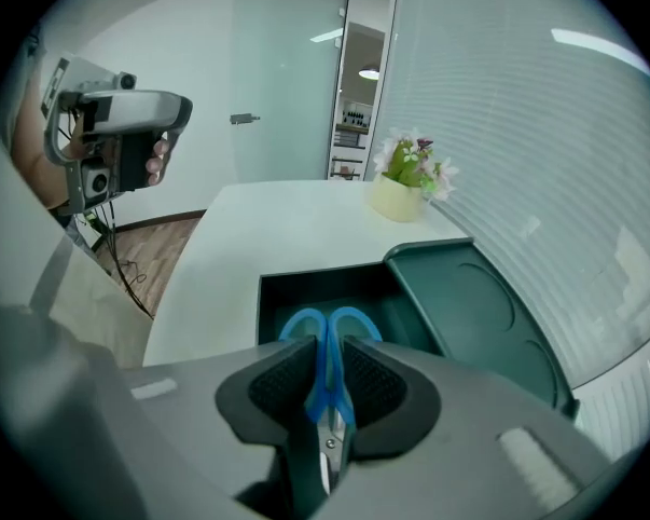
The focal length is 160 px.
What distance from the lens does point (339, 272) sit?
152mm

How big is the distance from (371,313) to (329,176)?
5.910 ft

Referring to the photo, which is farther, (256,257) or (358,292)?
(256,257)

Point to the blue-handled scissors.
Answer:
(325, 377)

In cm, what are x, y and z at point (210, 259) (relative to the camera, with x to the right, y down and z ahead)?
(-17.5, 0.0, 22.2)

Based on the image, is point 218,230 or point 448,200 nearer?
point 218,230

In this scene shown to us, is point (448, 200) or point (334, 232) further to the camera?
point (448, 200)

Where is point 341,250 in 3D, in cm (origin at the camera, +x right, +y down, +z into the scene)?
(2.6, -1.5, 26.2)

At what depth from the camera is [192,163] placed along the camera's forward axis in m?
1.10

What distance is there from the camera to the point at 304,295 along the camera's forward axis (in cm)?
16.9

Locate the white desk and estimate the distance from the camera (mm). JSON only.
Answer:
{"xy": [277, 222], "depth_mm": 298}

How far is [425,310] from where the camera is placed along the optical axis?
0.12m

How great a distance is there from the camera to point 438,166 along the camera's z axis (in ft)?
0.86

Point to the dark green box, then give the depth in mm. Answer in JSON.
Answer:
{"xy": [267, 303], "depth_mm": 144}

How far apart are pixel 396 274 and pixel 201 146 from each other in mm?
1753

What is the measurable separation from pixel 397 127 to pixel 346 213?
0.53m

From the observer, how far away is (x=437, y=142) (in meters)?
0.37

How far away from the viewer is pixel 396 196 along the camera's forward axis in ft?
1.01

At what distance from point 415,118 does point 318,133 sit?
4.077 feet

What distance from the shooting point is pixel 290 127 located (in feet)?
4.06
